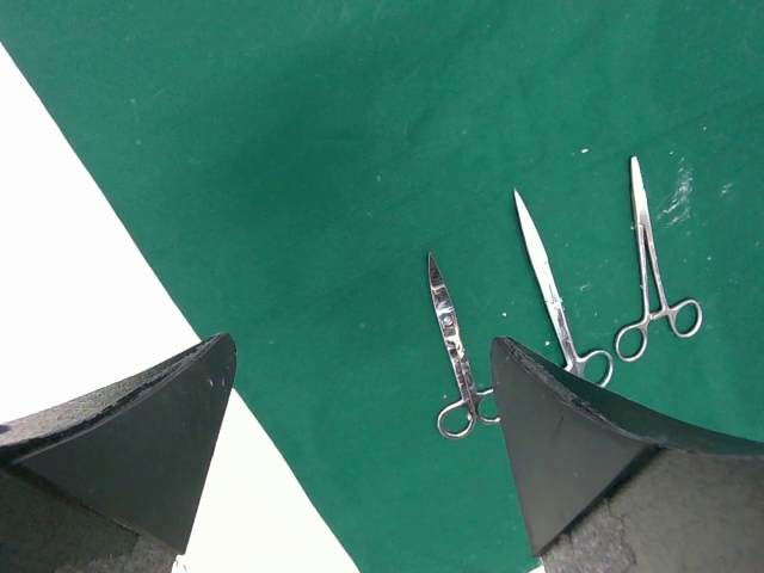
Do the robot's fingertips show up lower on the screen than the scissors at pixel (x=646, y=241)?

Yes.

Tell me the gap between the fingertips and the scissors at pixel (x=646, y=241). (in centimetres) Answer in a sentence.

I estimate 23.3 cm.

